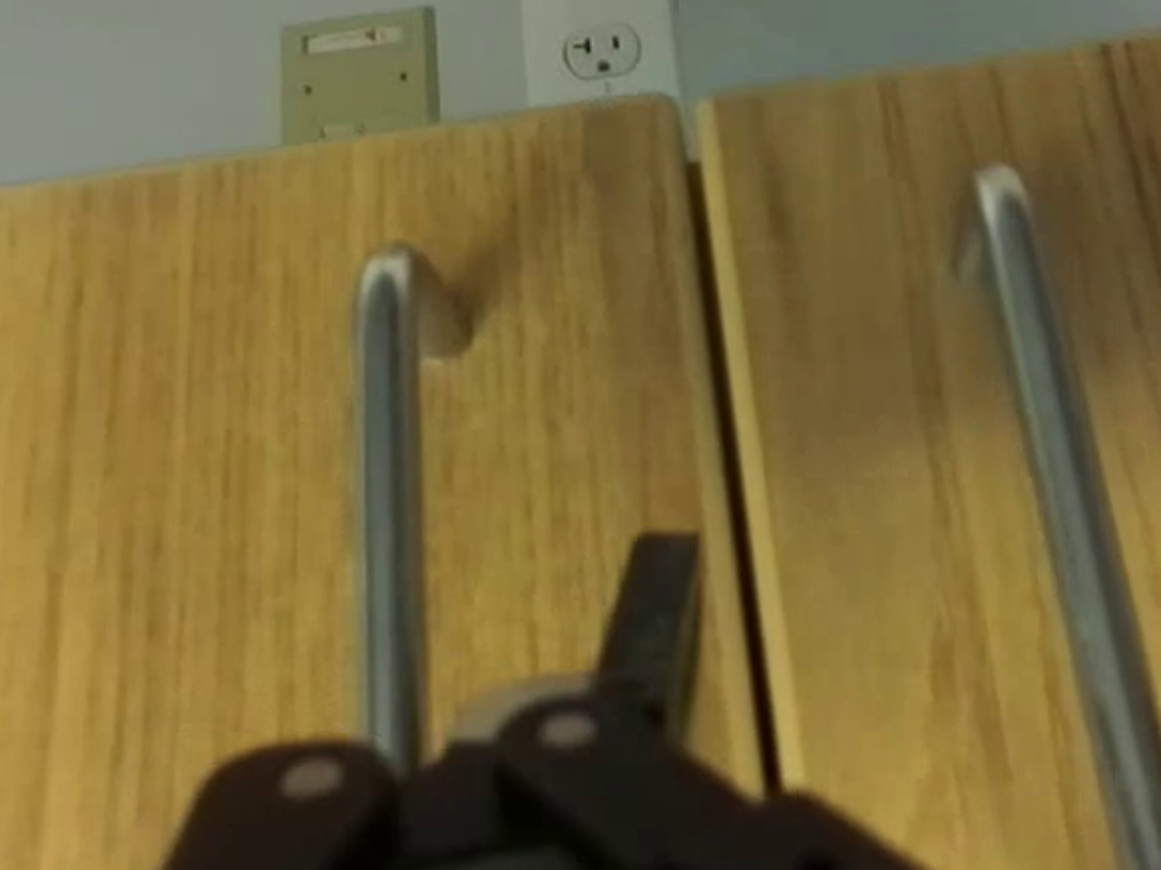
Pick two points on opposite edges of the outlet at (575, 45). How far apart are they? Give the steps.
True size ≈ 6.7 cm
Opposite edges: (523, 49), (672, 38)
Size in the image = √((672 − 523)² + (49 − 38)²) = 149 px
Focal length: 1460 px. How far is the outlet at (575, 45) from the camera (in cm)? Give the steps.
Depth = focal length × true size ÷ size in the image = 1460 × 6.7 ÷ 149 = 65.7 cm
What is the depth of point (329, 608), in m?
0.194
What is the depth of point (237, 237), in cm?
21.6
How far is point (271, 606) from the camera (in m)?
0.194
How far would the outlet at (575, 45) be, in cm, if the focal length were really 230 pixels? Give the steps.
Depth = focal length × true size ÷ size in the image = 230 × 6.7 ÷ 149 = 10.3 cm
